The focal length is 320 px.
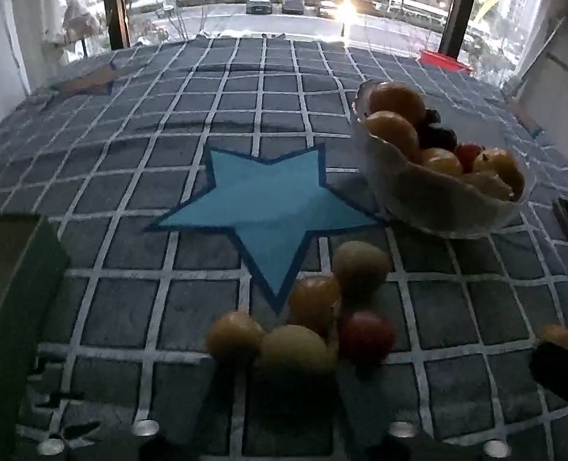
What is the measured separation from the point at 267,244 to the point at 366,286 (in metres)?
0.055

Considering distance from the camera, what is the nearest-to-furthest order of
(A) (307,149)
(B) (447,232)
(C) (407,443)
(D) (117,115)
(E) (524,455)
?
(C) (407,443), (E) (524,455), (B) (447,232), (A) (307,149), (D) (117,115)

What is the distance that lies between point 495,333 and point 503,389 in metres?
0.031

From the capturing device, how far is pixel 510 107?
0.393 metres

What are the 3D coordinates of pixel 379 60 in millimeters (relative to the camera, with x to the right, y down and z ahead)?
(140, -258, 422)

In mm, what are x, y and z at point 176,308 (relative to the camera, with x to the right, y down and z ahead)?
(-48, 34, 138)

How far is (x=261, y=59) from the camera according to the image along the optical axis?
371 millimetres

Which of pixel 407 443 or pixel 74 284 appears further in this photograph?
pixel 74 284

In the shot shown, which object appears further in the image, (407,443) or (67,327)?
(67,327)

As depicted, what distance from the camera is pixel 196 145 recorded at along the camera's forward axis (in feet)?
0.745

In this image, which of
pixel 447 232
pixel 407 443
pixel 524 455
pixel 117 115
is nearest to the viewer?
pixel 407 443

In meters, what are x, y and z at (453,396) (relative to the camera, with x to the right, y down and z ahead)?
(0.077, 0.070, 0.117)

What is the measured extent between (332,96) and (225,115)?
0.358ft

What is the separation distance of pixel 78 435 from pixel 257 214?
0.470 feet

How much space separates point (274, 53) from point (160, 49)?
17.7 centimetres

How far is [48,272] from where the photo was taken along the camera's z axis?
5.16 inches

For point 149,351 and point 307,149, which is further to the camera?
point 307,149

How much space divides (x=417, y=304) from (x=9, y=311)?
0.192 meters

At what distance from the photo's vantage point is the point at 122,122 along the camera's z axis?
0.256m

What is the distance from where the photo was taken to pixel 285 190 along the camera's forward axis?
0.197 meters

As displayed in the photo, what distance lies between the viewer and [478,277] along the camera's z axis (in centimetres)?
16.3

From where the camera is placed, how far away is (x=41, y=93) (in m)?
0.339

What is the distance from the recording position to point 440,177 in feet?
0.458
